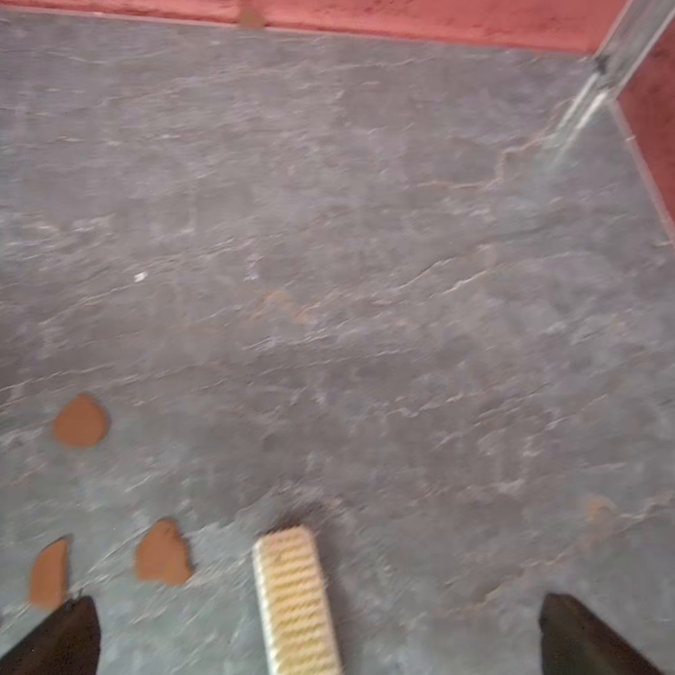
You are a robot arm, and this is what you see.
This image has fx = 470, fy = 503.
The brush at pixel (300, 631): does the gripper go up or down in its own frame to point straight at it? down
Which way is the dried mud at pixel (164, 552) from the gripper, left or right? left
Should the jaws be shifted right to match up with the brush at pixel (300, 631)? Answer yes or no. No.
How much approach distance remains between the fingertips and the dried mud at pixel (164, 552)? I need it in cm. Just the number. 13.1
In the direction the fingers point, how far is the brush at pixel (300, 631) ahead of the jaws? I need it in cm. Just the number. 9.2
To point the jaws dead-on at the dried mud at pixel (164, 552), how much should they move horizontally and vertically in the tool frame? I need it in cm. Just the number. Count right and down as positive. (-9.0, 12.1)
